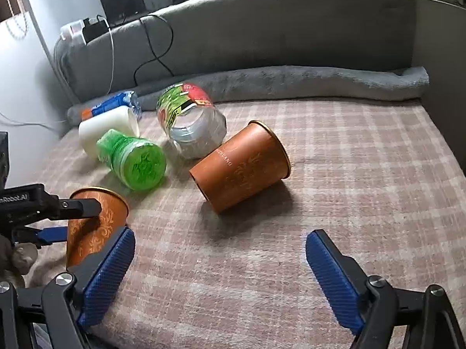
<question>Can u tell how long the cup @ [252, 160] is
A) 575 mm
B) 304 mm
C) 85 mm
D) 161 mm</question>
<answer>C) 85 mm</answer>
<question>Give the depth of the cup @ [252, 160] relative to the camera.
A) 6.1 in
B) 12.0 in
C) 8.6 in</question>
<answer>C) 8.6 in</answer>
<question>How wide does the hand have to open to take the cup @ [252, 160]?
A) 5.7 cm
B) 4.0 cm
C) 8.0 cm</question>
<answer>A) 5.7 cm</answer>
